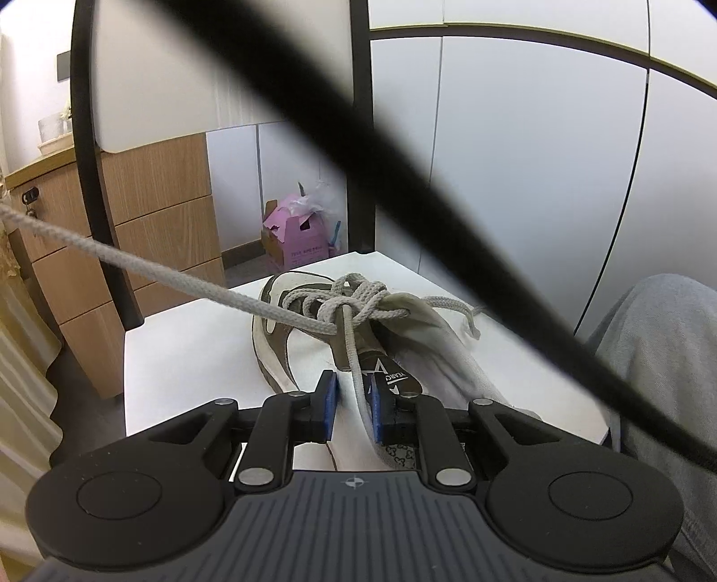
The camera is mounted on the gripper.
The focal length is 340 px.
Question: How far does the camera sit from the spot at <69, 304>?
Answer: 48.2 centimetres

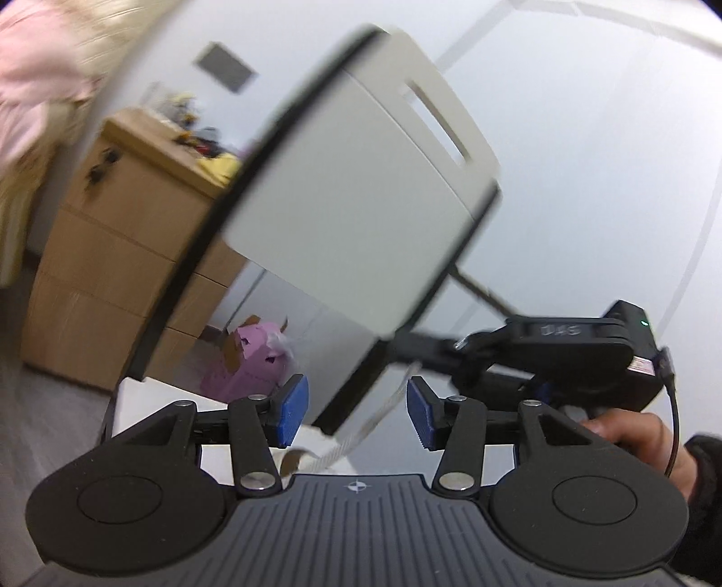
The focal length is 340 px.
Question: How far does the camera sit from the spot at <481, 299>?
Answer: 69.7 centimetres

